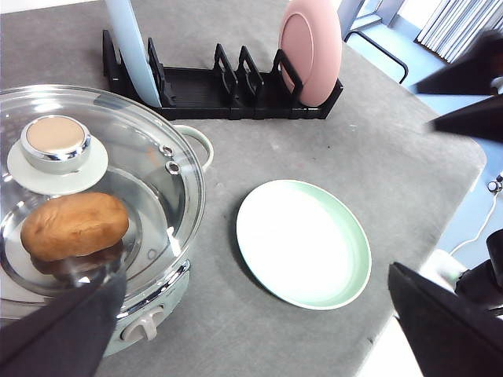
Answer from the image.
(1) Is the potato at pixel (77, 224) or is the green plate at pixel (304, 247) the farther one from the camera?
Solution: The green plate lies farther out.
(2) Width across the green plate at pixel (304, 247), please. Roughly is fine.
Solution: Around 21 centimeters, I'd say.
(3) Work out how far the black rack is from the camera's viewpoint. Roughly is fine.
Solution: It's 67 centimeters away.
